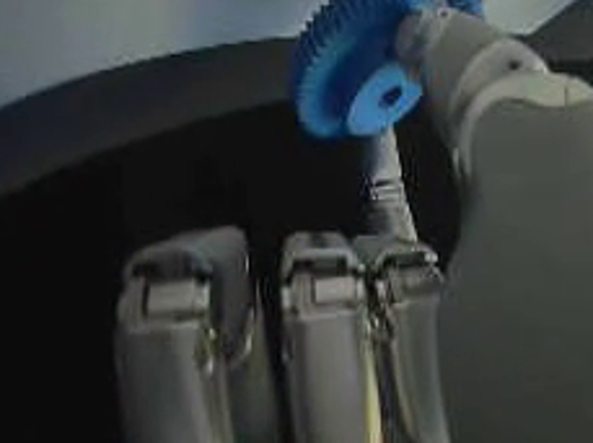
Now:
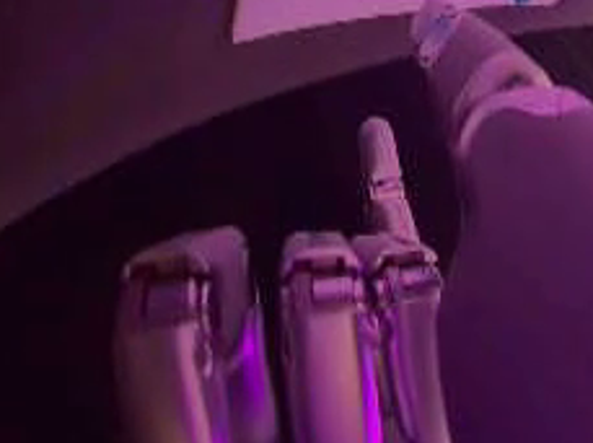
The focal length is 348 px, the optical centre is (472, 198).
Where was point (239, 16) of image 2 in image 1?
out of view
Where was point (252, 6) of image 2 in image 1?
out of view
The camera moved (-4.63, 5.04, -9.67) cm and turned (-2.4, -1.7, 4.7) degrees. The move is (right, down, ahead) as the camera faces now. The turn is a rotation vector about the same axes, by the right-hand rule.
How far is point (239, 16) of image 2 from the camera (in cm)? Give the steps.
Match in image 1: out of view, so can't triangulate
Depth ≈ 13.9 cm
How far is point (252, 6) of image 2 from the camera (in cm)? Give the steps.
Match in image 1: out of view, so can't triangulate
Depth ≈ 14.0 cm
